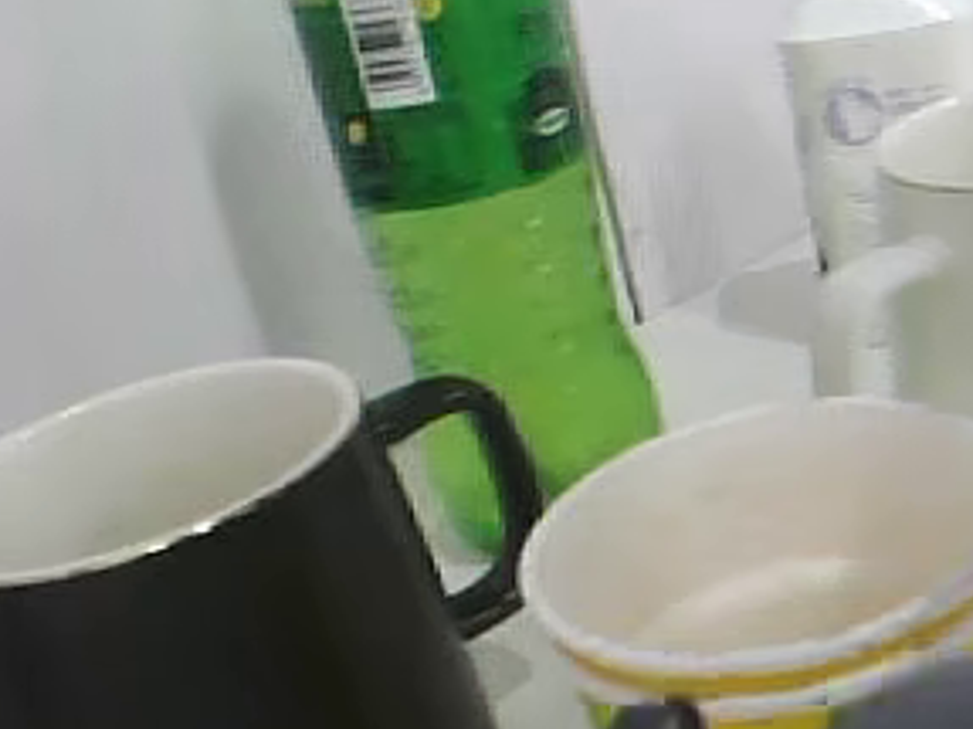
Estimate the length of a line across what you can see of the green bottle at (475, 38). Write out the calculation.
Real size ≈ 6.1 cm
Edge pixels: (309, 80), (566, 16)
Apparent size = √((566 - 309)² + (80 - 16)²) = 265 px
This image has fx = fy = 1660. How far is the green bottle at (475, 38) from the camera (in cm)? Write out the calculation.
Distance = focal length × real size / apparent size = 1660 × 6.1 / 265 = 38.2 cm
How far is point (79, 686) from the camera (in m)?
0.263
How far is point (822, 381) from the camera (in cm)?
35.5
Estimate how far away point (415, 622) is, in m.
0.294
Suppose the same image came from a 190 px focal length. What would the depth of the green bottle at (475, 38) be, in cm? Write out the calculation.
Distance = focal length × real size / apparent size = 190 × 6.1 / 265 = 4.4 cm
